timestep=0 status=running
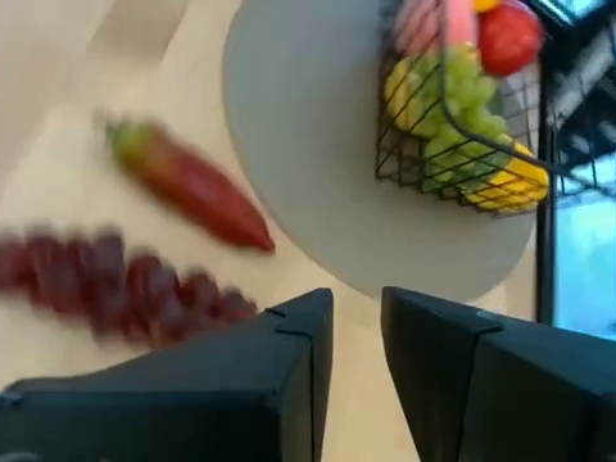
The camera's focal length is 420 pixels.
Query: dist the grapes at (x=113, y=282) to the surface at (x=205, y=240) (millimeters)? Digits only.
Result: 83
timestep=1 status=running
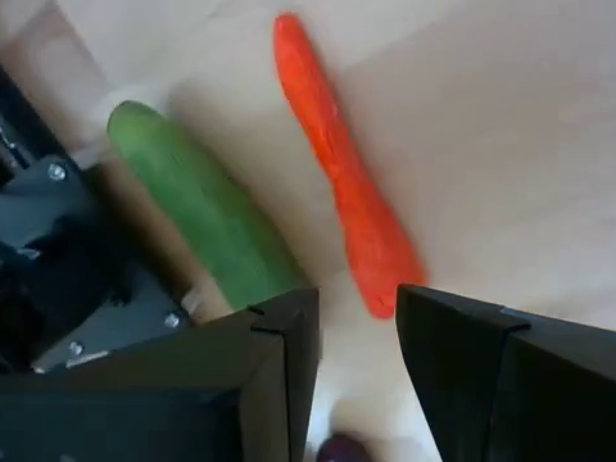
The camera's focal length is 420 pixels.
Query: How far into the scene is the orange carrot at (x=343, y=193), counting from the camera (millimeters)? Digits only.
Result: 195
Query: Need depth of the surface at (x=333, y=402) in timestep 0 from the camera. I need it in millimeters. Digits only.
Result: 315
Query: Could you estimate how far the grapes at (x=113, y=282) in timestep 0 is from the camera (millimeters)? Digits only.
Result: 233
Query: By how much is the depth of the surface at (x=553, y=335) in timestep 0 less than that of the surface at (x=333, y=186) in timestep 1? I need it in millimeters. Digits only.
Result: 137
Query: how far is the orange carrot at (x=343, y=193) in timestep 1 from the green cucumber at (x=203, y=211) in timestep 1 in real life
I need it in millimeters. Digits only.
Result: 69
